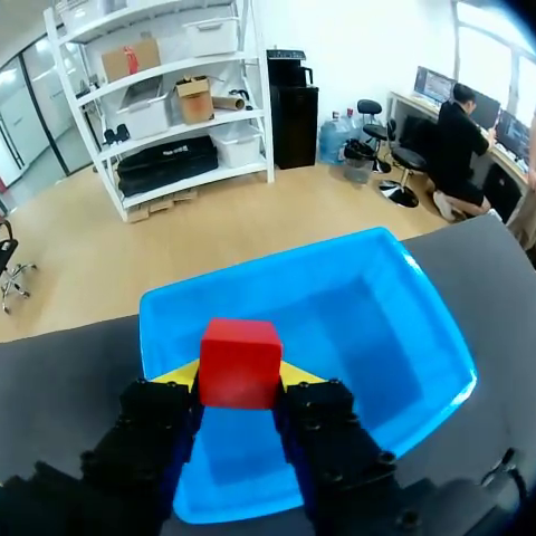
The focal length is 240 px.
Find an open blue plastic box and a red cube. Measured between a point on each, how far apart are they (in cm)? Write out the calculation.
Open blue plastic box: pixel (377, 324), depth ≈ 20.0 cm
Red cube: pixel (240, 361), depth ≈ 8.9 cm
Difference across the image ≈ 13.9 cm
Depth difference = 20.0 − 8.9 = 11.1 cm
Total distance = √(difference across the image² + depth difference²) = √(13.9² + 11.1²) = 17.8 cm
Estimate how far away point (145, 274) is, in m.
1.220
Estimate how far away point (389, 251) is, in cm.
17.9
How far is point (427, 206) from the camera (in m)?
1.356
